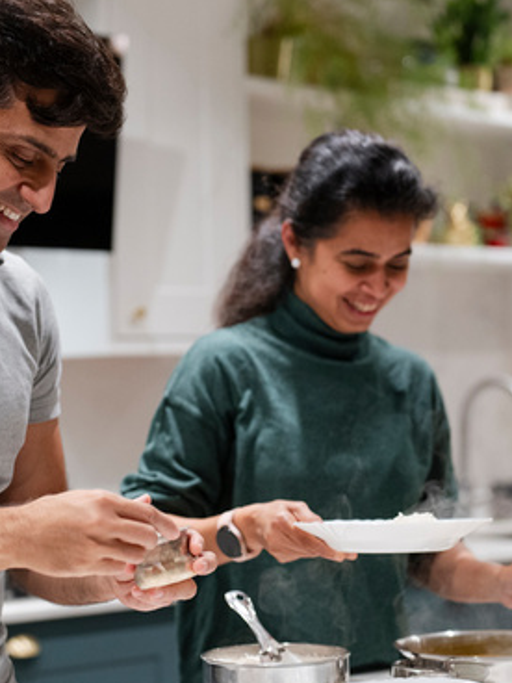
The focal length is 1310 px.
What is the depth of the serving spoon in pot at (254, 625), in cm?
170.2
